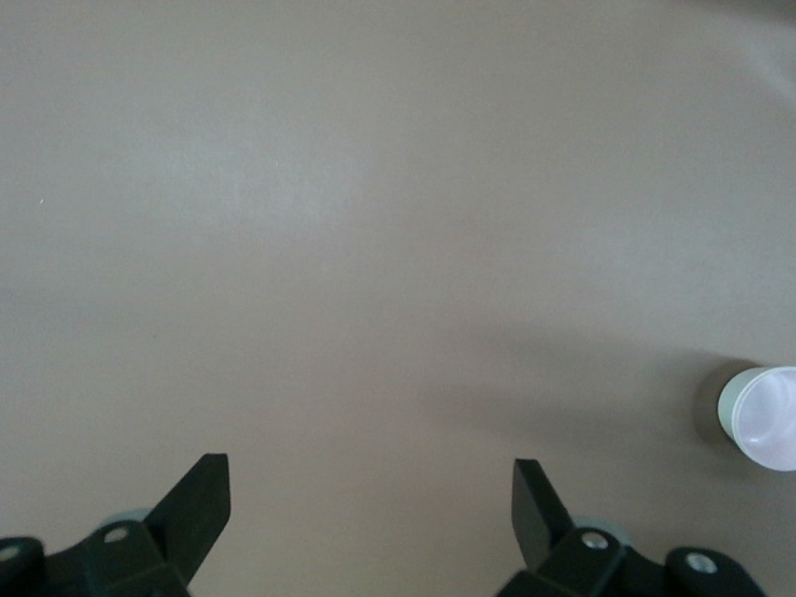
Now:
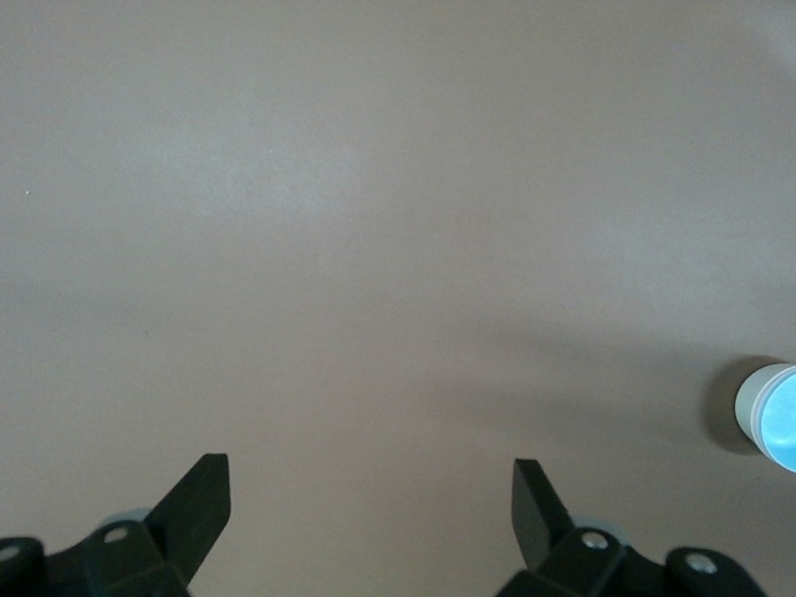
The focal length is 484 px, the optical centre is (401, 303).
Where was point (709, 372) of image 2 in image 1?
[695, 376]
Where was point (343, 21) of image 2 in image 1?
[346, 40]
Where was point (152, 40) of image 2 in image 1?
[164, 56]
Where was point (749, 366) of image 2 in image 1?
[731, 370]
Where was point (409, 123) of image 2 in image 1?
[409, 137]
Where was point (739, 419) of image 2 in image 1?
[721, 421]
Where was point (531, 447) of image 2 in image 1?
[527, 449]
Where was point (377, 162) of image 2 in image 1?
[377, 173]
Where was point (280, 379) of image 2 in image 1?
[282, 382]
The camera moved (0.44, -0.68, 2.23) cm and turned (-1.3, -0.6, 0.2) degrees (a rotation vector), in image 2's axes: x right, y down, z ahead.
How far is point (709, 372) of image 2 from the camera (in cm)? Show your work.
Same point in image 1: (695, 376)
Lens distortion: small
Without the rotation = (695, 376) rotated by (1.3, 0.6, -0.2) degrees = (701, 364)
Disparity in x = 701 - 709 = -8 px, too small to triangulate
Depth by eye ≈ 55.9 cm
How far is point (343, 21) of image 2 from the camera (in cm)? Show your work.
Same point in image 1: (346, 40)
Lens distortion: small
Without the rotation = (346, 40) rotated by (1.3, 0.6, -0.2) degrees = (350, 26)
Disparity in x = 350 - 343 = 7 px, too small to triangulate
Depth by eye ≈ 52.2 cm
